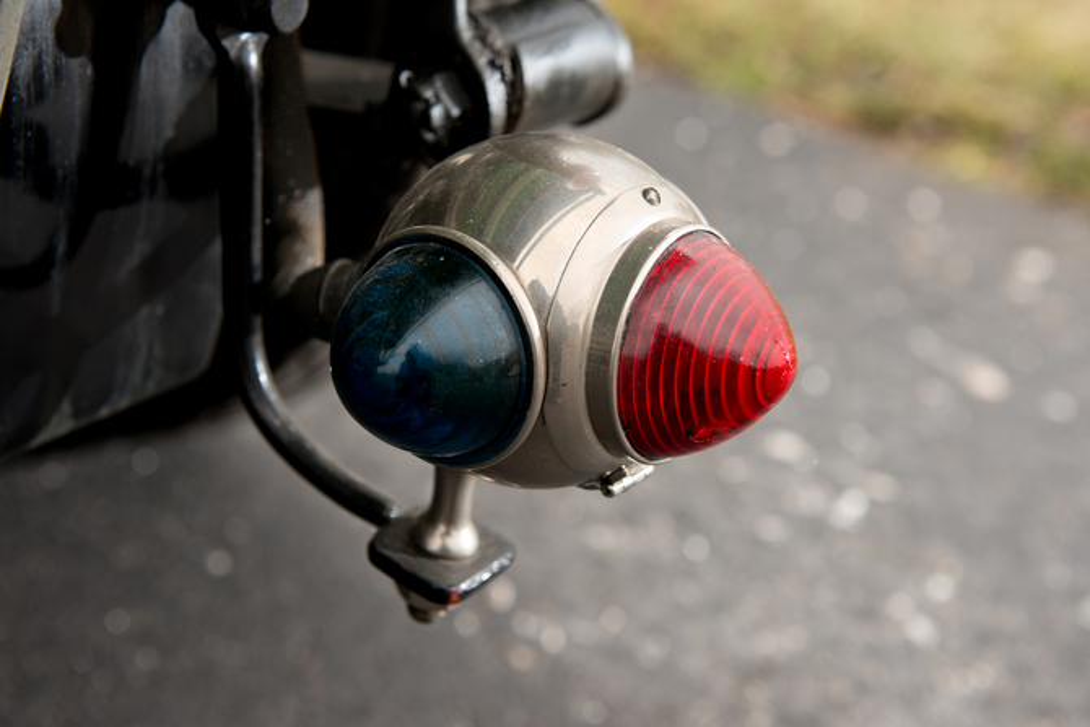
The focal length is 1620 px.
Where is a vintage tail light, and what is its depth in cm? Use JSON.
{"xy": [557, 319], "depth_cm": 40.6}
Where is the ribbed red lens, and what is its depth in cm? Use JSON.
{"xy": [700, 350], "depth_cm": 40.1}
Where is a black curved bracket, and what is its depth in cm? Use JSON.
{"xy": [252, 287], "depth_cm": 48.8}
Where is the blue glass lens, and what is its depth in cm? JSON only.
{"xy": [433, 355], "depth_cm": 39.5}
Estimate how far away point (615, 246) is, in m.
0.411
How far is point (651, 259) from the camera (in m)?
0.406
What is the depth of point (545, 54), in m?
0.545
